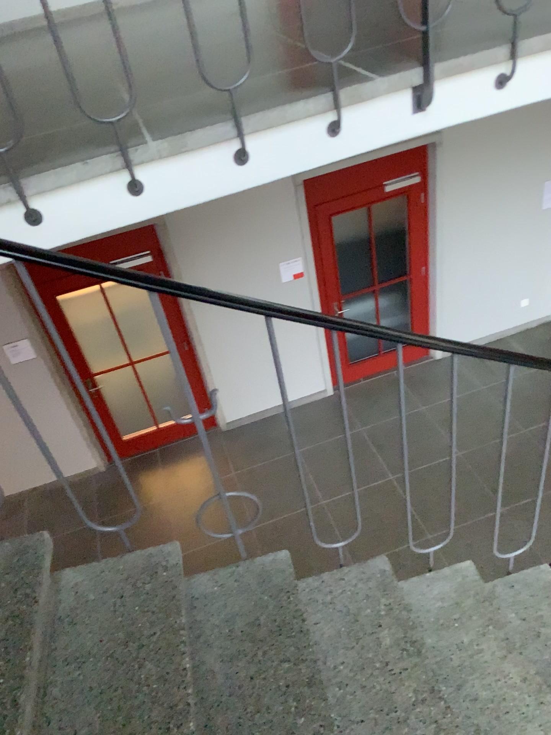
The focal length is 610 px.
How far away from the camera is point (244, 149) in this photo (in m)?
1.76

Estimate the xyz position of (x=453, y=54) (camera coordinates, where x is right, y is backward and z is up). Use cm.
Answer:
(59, -198, 100)

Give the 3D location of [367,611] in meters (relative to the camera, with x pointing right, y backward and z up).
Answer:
(0.26, -1.72, -0.71)

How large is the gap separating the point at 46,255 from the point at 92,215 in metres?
0.58

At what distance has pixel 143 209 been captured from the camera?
69.2 inches

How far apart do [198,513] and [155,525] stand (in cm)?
12

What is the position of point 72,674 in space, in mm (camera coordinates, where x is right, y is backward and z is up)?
(-456, -1364, -709)

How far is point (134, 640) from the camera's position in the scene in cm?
142

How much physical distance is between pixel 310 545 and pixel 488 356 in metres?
0.76

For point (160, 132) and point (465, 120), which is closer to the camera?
point (160, 132)

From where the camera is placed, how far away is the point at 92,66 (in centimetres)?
258

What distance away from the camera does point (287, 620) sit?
5.12ft

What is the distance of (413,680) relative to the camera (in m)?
1.56

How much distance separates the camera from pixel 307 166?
1.87 meters

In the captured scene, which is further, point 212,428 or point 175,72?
point 175,72

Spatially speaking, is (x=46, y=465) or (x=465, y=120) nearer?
(x=46, y=465)

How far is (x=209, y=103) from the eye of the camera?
1.90 meters

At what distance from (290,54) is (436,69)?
1.88 feet

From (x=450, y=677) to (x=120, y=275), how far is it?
4.57ft

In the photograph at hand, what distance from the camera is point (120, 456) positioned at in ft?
4.74

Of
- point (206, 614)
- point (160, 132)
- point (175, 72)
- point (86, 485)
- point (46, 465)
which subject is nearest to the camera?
point (46, 465)

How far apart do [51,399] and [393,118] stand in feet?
4.18

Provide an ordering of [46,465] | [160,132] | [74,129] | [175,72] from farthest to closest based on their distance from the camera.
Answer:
[175,72] → [74,129] → [160,132] → [46,465]
